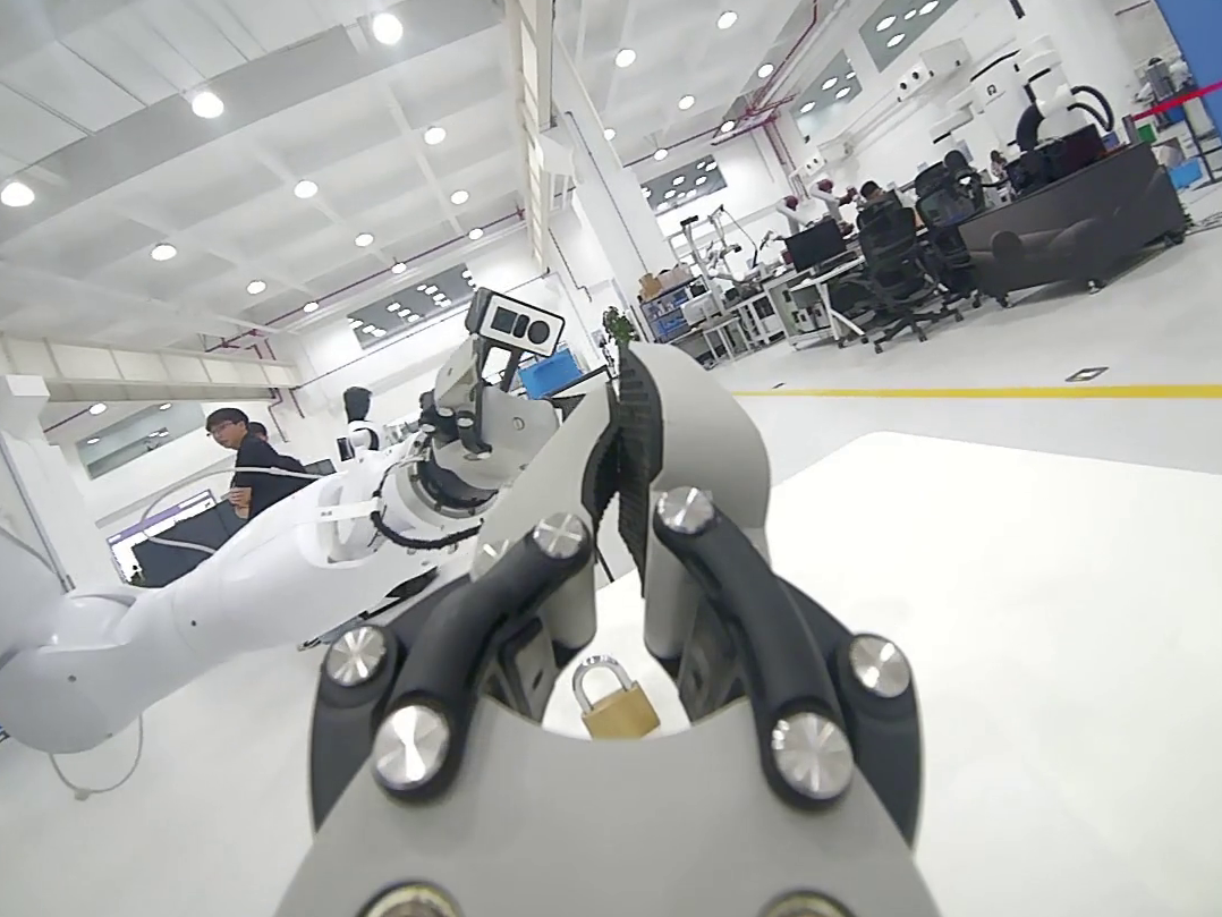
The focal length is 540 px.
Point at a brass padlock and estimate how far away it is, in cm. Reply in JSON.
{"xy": [624, 714], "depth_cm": 36.1}
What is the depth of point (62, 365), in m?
4.317
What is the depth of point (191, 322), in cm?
528.6
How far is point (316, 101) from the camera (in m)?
3.741
